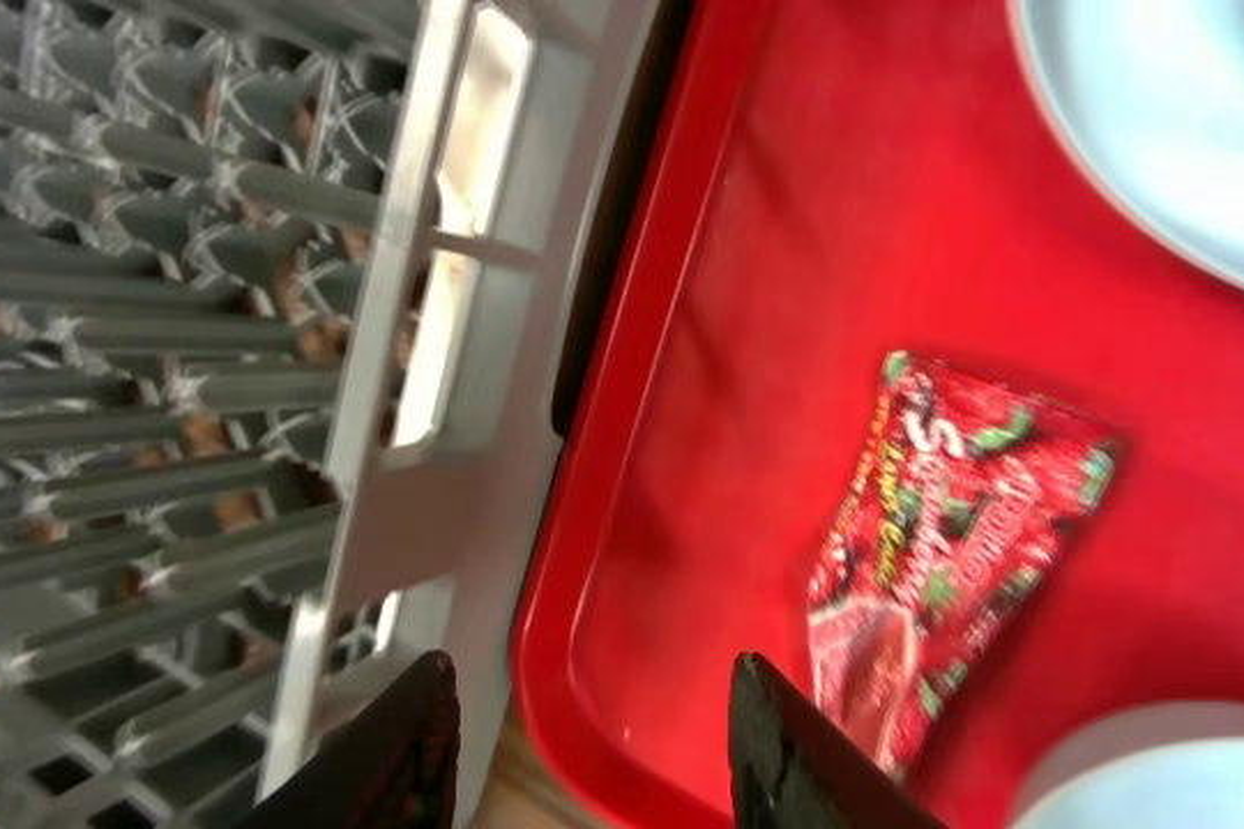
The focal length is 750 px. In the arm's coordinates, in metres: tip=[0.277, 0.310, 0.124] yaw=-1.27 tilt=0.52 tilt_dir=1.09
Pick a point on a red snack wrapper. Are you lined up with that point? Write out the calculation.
Red snack wrapper: at (984, 461)
Going straight down, the gripper lands at: (766, 505)
Error right in the picture ≈ 0.055 m
Error up in the picture ≈ 0.016 m
Picture right, in the arm's axes = (cos(yaw), sin(yaw)) = (cos(-1.27), sin(-1.27)) = (0.296, -0.955)
Picture up, in the arm's axes = (-sin(yaw), cos(yaw)) = (0.955, 0.296)
Move = error right × picture right + error up × picture up = 0.055 × (0.296, -0.955) + 0.016 × (0.955, 0.296) = (0.032, -0.048) m
Goal = tip + move = (0.277, 0.310) + (0.032, -0.048) = (0.309, 0.262) m
Length of the move = √(0.032² + (-0.048)²) = 0.058 m
Lined up (within 0.02 m)? 0.058 ≥ 0.02, so no
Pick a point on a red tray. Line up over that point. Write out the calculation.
Red tray: at (871, 219)
Going straight down, the gripper lands at: (766, 505)
Error right in the picture ≈ 0.027 m
Error up in the picture ≈ 0.080 m
Picture right, in the arm's axes = (cos(yaw), sin(yaw)) = (cos(-1.27), sin(-1.27)) = (0.296, -0.955)
Picture up, in the arm's axes = (-sin(yaw), cos(yaw)) = (0.955, 0.296)
Move = error right × picture right + error up × picture up = 0.027 × (0.296, -0.955) + 0.080 × (0.955, 0.296) = (0.084, -0.002) m
Goal = tip + move = (0.277, 0.310) + (0.084, -0.002) = (0.361, 0.308) m
Length of the move = √(0.084² + (-0.002)²) = 0.084 m
Lined up before the move (within 0.02 m)? 0.084 ≥ 0.02, so no
